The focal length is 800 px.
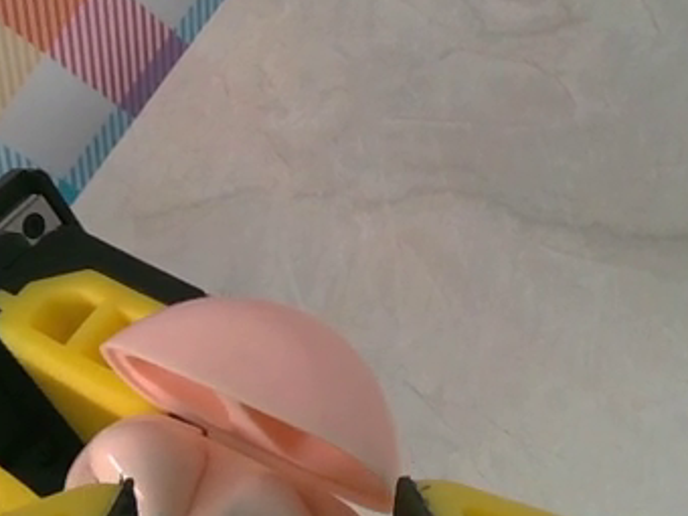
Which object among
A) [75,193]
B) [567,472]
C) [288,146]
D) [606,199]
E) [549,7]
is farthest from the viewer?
[75,193]

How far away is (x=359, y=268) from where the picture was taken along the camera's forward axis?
470 mm

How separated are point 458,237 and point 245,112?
0.731ft

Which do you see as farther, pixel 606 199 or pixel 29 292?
pixel 606 199

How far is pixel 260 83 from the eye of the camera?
593 mm

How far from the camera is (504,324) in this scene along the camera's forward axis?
405mm

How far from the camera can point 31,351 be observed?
0.13 meters

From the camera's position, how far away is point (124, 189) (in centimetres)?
63.6

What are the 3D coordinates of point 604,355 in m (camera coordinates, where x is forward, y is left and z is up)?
(0.374, -0.115, -0.043)

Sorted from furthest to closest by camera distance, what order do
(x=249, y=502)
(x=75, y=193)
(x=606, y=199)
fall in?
(x=75, y=193) → (x=606, y=199) → (x=249, y=502)

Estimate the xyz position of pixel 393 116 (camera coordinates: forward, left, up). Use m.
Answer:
(0.505, -0.030, 0.089)

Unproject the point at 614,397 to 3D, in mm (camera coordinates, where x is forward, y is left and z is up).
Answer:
(363, -116, -60)

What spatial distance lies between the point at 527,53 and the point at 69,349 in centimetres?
39.3

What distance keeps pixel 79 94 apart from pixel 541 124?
1.422 feet

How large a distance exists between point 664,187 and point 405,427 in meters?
0.17

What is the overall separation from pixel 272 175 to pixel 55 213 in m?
0.37

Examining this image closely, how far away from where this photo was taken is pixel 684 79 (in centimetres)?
40.7

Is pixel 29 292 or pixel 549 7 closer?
pixel 29 292

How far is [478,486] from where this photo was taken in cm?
37.9

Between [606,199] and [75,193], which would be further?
[75,193]

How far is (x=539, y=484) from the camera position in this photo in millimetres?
365

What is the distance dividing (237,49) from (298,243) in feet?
0.68

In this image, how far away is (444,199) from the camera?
45.7 cm
